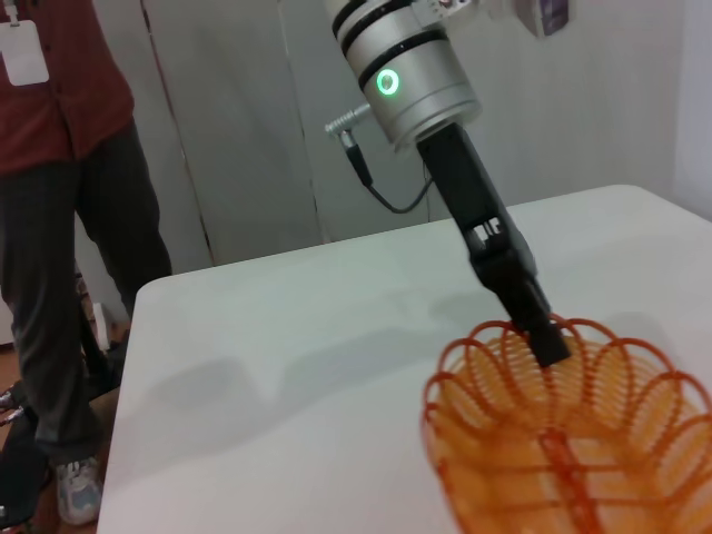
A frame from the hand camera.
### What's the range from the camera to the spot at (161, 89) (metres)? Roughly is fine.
It's 1.70 m away.

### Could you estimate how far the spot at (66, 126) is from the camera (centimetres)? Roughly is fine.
I'd estimate 112 cm.

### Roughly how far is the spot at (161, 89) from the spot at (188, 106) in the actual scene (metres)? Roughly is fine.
Around 0.07 m, point to point.

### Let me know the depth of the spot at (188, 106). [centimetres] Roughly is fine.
It's 172 cm away.

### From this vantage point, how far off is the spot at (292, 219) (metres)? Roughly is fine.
Somewhere near 1.90 m.

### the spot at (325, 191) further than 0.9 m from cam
yes

